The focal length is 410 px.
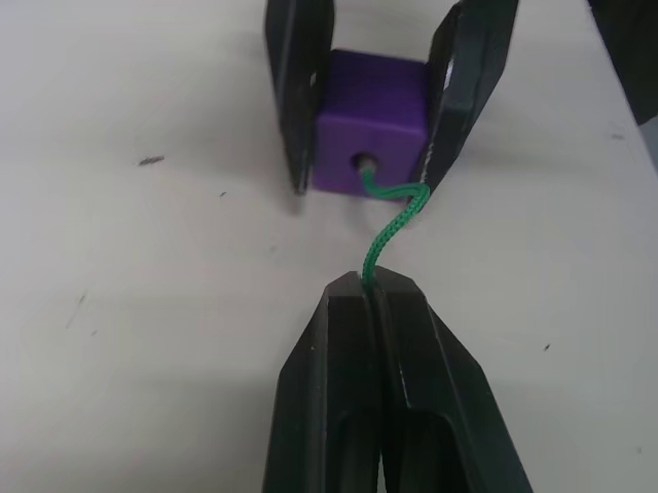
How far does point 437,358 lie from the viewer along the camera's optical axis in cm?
6.4

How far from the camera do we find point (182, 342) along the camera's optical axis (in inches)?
3.87

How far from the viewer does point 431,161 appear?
0.10 meters

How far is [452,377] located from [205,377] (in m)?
0.06

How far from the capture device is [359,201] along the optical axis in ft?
0.40

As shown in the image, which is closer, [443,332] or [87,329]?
[443,332]

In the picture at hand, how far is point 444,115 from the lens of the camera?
0.09 m

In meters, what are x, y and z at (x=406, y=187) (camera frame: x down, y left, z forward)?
(-0.016, -0.021, 0.109)

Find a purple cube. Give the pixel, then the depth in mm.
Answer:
(370, 139), 100 mm

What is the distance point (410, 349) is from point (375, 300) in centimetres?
1.5

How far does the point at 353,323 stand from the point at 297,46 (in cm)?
6.4

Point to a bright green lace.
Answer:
(398, 224)

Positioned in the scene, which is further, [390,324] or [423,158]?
[423,158]

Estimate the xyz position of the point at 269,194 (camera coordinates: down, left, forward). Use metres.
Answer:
(-0.015, 0.018, 0.122)

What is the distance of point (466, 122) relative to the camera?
0.10m

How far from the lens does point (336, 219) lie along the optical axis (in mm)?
119

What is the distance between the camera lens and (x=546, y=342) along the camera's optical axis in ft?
0.34

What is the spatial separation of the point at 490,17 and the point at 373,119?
0.03m

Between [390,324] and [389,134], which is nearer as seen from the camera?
[390,324]
